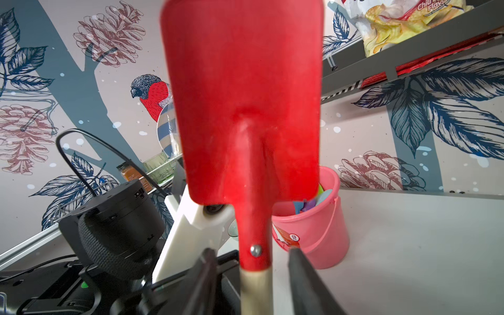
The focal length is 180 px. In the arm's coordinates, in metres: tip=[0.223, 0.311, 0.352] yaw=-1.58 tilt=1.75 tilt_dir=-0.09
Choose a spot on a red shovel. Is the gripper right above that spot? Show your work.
Red shovel: at (244, 48)
Going straight down, the gripper lands at: (253, 256)
Gap right in the picture ≈ 0.035 m, ignoring height (the point only appears left of the landing spot because of the viewpoint)
Gap up in the picture ≈ 0.006 m
Picture right, in the arm's axes = (cos(yaw), sin(yaw)) = (cos(-1.58), sin(-1.58)) = (-0.009, -1.000)
Picture up, in the arm's axes = (-sin(yaw), cos(yaw)) = (1.000, -0.009)
Move = gap right * picture right + gap up * picture up = 0.035 * (-0.009, -1.000) + 0.006 * (1.000, -0.009) = (0.006, -0.035) m
Goal = tip + move = (0.223, 0.311) + (0.006, -0.035) = (0.229, 0.276) m
Distance to move = sqrt(0.006^2 + (-0.035)^2) = 0.036 m
Lined up (within 0.02 m)? 0.036 >= 0.02, so no
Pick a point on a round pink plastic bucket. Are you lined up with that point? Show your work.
Round pink plastic bucket: at (314, 230)
Going straight down, the gripper lands at: (253, 256)
Gap right in the picture ≈ 0.051 m
Gap up in the picture ≈ 0.245 m
Picture right, in the arm's axes = (cos(yaw), sin(yaw)) = (cos(-1.58), sin(-1.58)) = (-0.009, -1.000)
Picture up, in the arm's axes = (-sin(yaw), cos(yaw)) = (1.000, -0.009)
Move = gap right * picture right + gap up * picture up = 0.051 * (-0.009, -1.000) + 0.245 * (1.000, -0.009) = (0.245, -0.053) m
Goal = tip + move = (0.223, 0.311) + (0.245, -0.053) = (0.468, 0.258) m
Distance to move = sqrt(0.245^2 + (-0.053)^2) = 0.251 m
Lined up (within 0.02 m)? 0.251 >= 0.02, so no
